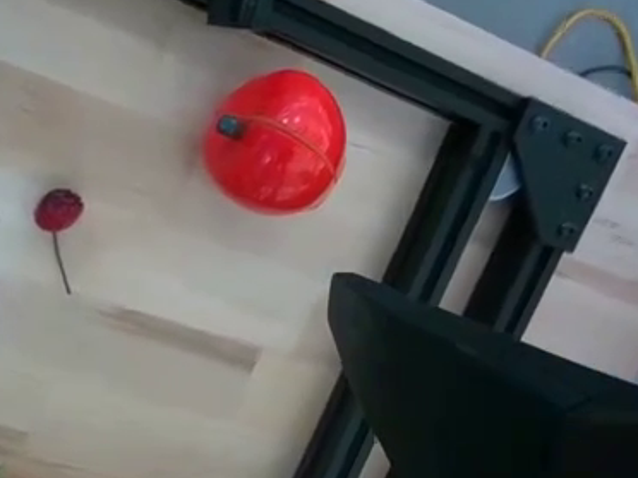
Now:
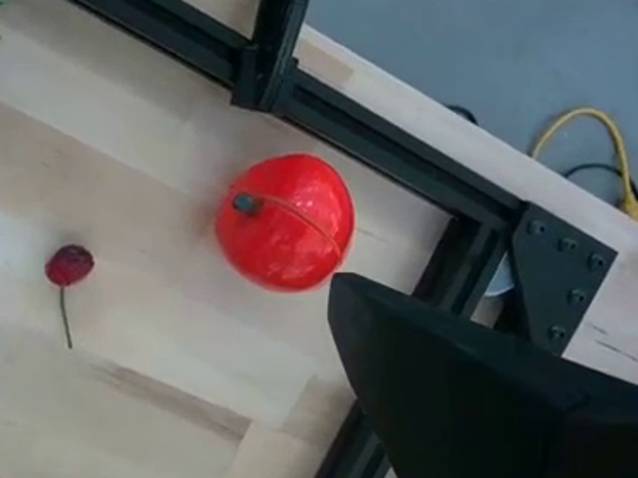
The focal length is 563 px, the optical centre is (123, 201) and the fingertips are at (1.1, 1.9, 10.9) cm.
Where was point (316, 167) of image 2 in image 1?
[302, 81]
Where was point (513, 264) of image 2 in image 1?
[518, 164]
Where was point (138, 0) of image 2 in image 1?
out of view
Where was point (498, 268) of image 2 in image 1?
[501, 170]
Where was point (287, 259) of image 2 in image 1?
[279, 180]
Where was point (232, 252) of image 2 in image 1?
[222, 179]
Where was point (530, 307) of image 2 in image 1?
[538, 207]
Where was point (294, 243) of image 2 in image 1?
[285, 163]
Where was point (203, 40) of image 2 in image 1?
out of view
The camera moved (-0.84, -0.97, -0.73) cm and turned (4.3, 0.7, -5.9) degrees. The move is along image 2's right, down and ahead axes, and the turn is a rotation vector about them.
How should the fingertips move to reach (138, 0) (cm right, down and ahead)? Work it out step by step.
In image 1: out of view, so can't triangulate
Depth by eye ≈ 23.3 cm
Right of the camera = (x − centre x) × depth ÷ focal length = (138 − 123) × 23.3 ÷ 563 = 0.6 cm
Down from the camera = (y − centre y) × depth ÷ focal length = (0 − 201) × 23.3 ÷ 563 = -8.3 cm
From the fingertips = (right, down, depth) − fingertips = (0.6, -8.3, 23.3) − (1.1, 1.9, 10.9) = (-0.5, -10.2, 12.4) cm
Would the fingertips close on that exact spot? no
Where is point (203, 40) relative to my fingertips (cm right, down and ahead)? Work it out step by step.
In image 1: out of view, so can't triangulate
Depth by eye ≈ 24.0 cm
Right of the camera = (x − centre x) × depth ÷ focal length = (203 − 123) × 24.0 ÷ 563 = 3.4 cm
Down from the camera = (y − centre y) × depth ÷ focal length = (40 − 201) × 24.0 ÷ 563 = -6.9 cm
From the fingertips = (right, down, depth) − fingertips = (3.4, -6.9, 24.0) − (1.1, 1.9, 10.9) = (2.3, -8.8, 13.1) cm
Would the fingertips close on that exact spot? no
